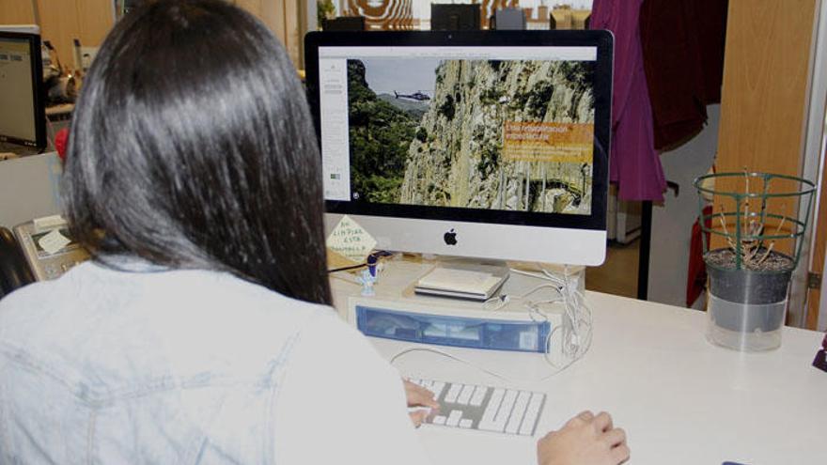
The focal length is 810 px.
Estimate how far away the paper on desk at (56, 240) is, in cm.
150.2
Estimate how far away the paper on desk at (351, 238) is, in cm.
156.4
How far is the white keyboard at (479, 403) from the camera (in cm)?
122.4
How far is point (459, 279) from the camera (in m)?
1.53
